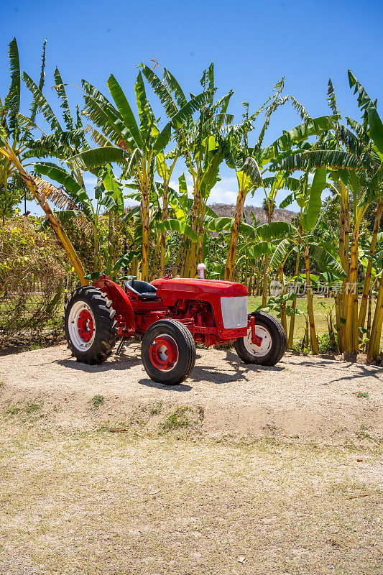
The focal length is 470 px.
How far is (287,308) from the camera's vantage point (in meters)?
9.39

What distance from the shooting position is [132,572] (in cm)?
259

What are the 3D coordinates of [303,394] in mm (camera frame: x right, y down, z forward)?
(1348, 1284, 5605)

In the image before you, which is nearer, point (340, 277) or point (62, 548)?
point (62, 548)

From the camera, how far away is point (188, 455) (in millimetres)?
4203

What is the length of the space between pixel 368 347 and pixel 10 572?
7.43m

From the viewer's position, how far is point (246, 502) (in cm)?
336

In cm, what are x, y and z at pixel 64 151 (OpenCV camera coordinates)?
(-254, -272, 930)

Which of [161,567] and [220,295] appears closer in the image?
[161,567]

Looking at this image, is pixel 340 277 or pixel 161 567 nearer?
pixel 161 567

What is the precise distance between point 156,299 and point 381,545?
513 centimetres

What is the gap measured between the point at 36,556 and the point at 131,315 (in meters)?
4.62

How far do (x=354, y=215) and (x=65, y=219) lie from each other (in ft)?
20.5

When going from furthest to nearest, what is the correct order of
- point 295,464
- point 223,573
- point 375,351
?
point 375,351 > point 295,464 > point 223,573

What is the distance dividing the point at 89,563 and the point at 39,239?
6.78m

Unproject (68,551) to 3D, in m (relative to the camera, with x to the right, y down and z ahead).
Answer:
(-0.73, 1.56, 2.75)

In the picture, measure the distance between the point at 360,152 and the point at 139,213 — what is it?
5306 mm

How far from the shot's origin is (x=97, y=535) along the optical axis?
9.57 ft

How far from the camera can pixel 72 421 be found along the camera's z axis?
5.00m

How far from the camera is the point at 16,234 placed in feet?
26.7

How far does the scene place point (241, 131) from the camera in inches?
343

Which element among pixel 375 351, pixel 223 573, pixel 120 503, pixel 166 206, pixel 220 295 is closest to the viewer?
pixel 223 573

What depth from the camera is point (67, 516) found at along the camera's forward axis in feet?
10.3
